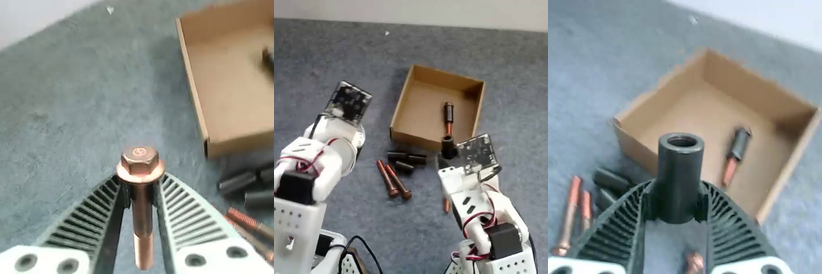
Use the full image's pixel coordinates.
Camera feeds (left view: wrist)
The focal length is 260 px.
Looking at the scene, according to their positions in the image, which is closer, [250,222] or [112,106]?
[250,222]

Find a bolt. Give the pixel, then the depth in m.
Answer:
(141, 166), 0.111 m

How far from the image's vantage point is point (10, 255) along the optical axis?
74mm

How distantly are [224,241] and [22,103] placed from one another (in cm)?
35.1

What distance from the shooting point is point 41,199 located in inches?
11.72

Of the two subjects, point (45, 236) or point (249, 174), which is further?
point (249, 174)

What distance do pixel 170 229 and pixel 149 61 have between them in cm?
28.0

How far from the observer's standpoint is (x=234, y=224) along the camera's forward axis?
0.232m

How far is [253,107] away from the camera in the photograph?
27.3cm

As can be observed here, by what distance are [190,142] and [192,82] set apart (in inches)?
2.65

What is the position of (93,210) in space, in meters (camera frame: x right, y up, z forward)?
(-0.017, -0.028, 0.099)

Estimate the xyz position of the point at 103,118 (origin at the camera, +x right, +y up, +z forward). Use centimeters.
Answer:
(-4.2, 2.3, 32.0)

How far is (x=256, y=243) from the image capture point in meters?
0.220

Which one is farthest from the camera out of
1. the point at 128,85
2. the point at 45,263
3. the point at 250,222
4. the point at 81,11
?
the point at 81,11

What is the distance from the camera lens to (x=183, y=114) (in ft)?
0.962

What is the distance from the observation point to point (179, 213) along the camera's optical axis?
0.095m

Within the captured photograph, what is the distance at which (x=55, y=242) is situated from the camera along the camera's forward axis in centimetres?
8.4

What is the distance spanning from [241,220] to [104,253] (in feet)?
0.591
